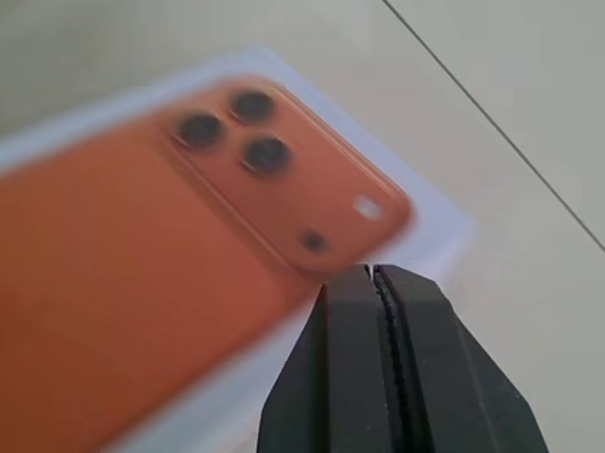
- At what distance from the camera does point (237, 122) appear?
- 177 mm.
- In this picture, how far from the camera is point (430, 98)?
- 264 mm.
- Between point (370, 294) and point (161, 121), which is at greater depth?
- Point (161, 121).
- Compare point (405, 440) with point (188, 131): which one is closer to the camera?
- Point (405, 440).
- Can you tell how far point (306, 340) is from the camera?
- 75 mm.
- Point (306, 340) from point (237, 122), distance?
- 114 mm.
